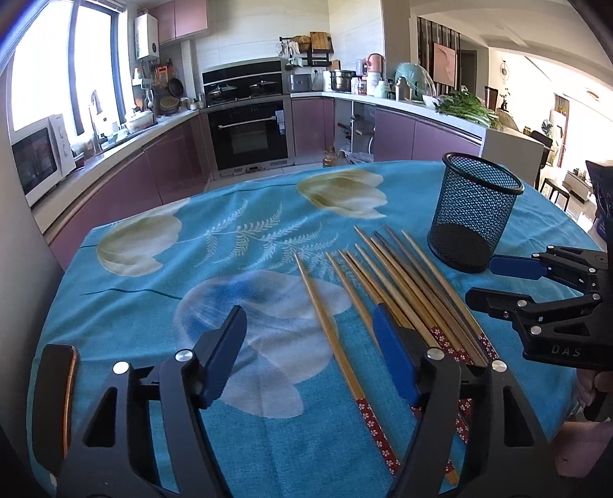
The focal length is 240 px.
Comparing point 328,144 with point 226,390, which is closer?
point 226,390

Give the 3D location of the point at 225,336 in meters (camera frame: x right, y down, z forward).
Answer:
(-0.034, 0.036, 0.086)

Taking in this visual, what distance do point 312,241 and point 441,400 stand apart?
0.670 feet

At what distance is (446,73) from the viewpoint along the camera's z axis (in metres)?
2.428

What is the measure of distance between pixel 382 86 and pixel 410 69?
13.55 inches

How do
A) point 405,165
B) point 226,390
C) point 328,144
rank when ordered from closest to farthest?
point 226,390 < point 405,165 < point 328,144

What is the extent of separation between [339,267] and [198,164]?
211.5cm

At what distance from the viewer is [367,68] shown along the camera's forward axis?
1.468 metres

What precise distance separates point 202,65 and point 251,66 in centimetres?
60.0

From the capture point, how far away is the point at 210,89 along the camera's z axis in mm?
1965

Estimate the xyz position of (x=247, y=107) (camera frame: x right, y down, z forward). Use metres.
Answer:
(-0.595, -1.344, 1.930)

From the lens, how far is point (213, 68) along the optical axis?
1.887 metres

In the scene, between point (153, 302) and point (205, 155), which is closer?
point (153, 302)

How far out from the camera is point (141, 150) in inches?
29.66

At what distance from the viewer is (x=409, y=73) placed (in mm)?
1239

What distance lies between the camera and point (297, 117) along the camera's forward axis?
2105mm

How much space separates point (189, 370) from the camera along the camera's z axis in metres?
0.064

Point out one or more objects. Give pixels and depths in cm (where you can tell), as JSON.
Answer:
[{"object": "blue flowered cloth", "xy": [153, 307], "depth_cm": 17.8}, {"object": "microwave", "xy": [38, 157]}, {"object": "oven", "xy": [249, 134], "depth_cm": 210.9}]
